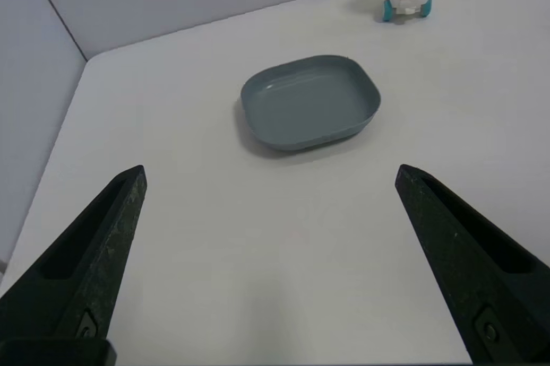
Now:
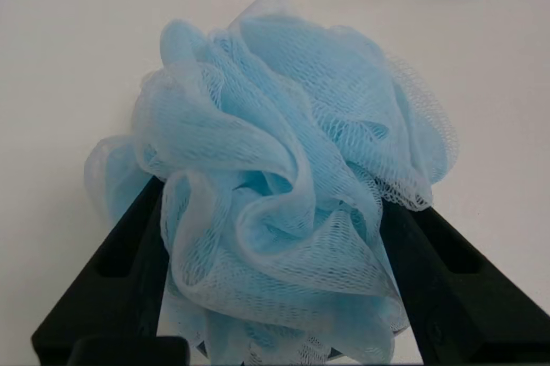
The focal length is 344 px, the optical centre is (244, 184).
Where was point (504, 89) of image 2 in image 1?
[436, 53]
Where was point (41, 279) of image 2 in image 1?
[174, 141]
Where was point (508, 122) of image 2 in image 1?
[438, 65]
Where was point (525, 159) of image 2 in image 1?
[448, 77]
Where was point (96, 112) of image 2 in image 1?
[211, 80]
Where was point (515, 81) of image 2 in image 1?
[442, 50]
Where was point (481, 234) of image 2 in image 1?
[421, 106]
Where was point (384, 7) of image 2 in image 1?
[370, 31]
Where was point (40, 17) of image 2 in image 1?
[185, 50]
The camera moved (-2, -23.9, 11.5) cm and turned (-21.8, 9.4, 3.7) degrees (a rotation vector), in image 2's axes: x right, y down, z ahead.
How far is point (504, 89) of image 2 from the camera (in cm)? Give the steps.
In image 1: (436, 53)
Lens distortion: small
Without the rotation = (436, 53) rotated by (21.8, -9.4, -3.7) degrees = (391, -126)
Disparity in y = -126 - 89 = -215 px
Pixels from centre = -126 - 184 = -310 px
Depth = (focal length · move down - pixels from centre · move ahead) / disparity = (344 · (-23.9) - (-310) · 11.5) / (-215) = (-8221.6 - (-3565)) / (-215) = -4656.6 / (-215) = 21.7 cm
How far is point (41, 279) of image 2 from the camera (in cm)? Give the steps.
In image 1: (174, 141)
Lens distortion: small
Without the rotation = (174, 141) rotated by (21.8, -9.4, -3.7) degrees = (90, -5)
Disparity in y = -5 - 279 = -284 px
Pixels from centre = -5 - 184 = -189 px
Depth = (focal length · move down - pixels from centre · move ahead) / disparity = (344 · (-23.9) - (-189) · 11.5) / (-284) = (-8221.6 - (-2173.5)) / (-284) = -6048.1 / (-284) = 21.3 cm
